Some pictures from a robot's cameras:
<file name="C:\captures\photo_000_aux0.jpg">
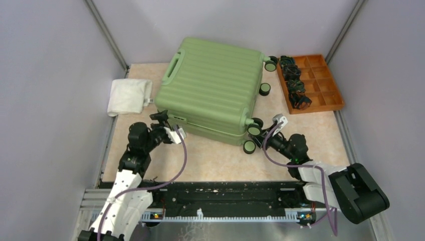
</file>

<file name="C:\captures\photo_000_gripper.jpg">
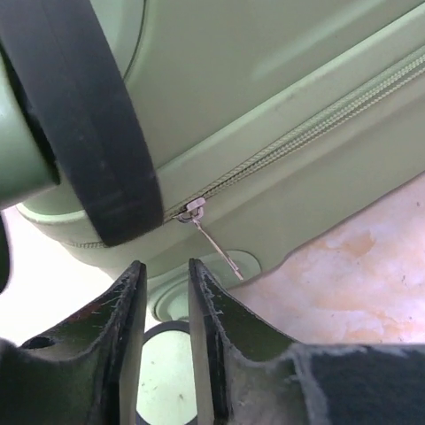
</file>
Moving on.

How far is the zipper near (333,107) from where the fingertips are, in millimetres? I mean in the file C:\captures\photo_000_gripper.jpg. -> 93
